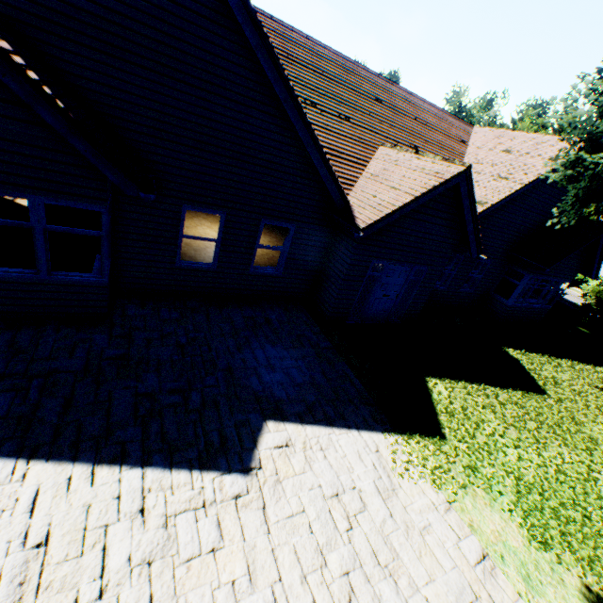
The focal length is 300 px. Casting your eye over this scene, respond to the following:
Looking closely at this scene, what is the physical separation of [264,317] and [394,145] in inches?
313

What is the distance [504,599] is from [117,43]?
35.2 feet

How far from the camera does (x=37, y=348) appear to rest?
557 cm

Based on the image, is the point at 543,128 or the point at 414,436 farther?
the point at 543,128

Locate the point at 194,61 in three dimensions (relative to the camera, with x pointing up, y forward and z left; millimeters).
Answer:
(4669, 5871, 2082)

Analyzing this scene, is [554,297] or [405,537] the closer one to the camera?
[405,537]

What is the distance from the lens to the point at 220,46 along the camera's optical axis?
5.91m

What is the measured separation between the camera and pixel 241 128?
681 cm

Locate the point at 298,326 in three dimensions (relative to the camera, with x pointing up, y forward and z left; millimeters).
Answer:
(-736, 8891, 97)

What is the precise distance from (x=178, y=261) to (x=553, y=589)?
9435mm

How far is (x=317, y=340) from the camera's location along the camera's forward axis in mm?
8531

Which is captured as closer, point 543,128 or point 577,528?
point 577,528

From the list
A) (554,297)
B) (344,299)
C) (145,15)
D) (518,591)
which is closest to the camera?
(518,591)

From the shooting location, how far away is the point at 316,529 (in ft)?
14.1

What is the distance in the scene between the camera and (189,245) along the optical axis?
38.3 feet

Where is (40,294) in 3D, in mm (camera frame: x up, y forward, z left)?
(139, 5918, 5113)

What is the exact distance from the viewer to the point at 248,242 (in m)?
8.35

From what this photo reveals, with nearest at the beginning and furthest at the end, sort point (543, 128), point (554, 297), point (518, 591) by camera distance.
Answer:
1. point (518, 591)
2. point (554, 297)
3. point (543, 128)

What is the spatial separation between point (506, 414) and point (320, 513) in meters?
6.38

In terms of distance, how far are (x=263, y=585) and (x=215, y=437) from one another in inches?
82.2

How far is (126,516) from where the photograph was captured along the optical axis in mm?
3793

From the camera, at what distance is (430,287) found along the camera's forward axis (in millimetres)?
10898

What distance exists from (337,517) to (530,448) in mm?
5583
